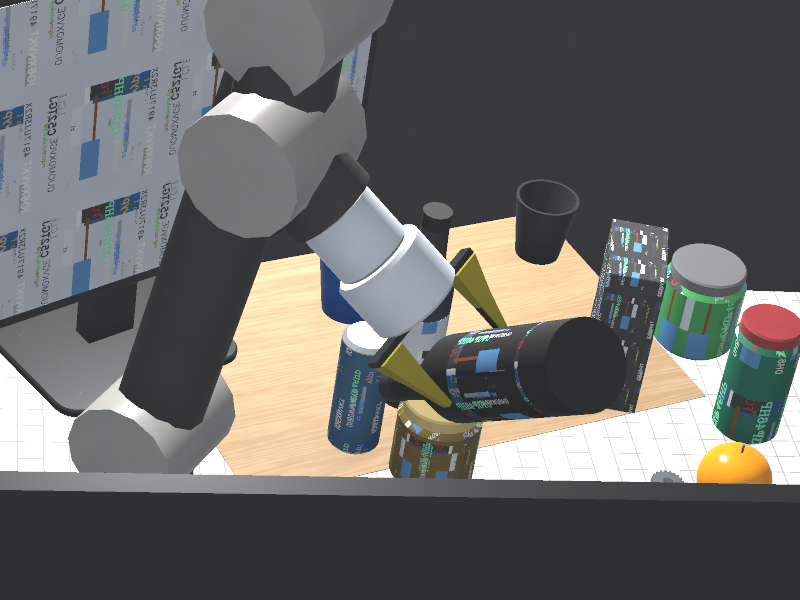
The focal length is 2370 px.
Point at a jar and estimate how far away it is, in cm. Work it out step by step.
Pixel: (758, 374)
Edges: (740, 442), (777, 305)
Size in pixels = √((777 − 740)² + (442 − 305)²) = 142 px
Real size ≈ 15.0 cm
Distance from the camera = focal length × real size ÷ size in pixels = 2370 × 15.0 ÷ 142 = 250.4 cm
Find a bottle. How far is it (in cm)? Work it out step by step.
Pixel: (523, 371)
Edges: (499, 328), (505, 419)
Size in pixels = √((505 − 499)² + (419 − 328)²) = 91 px
Real size ≈ 7.3 cm
Distance from the camera = focal length × real size ÷ size in pixels = 2370 × 7.3 ÷ 91 = 190.1 cm
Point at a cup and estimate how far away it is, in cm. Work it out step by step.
Pixel: (543, 220)
Edges: (546, 264), (548, 180)
Size in pixels = √((548 − 546)² + (264 − 180)²) = 84 px
Real size ≈ 9.7 cm
Distance from the camera = focal length × real size ÷ size in pixels = 2370 × 9.7 ÷ 84 = 273.7 cm
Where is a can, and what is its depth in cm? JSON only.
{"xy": [356, 393], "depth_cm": 233.3}
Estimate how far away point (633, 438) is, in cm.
246.7
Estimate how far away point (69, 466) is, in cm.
231.0
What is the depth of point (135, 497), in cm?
165.1
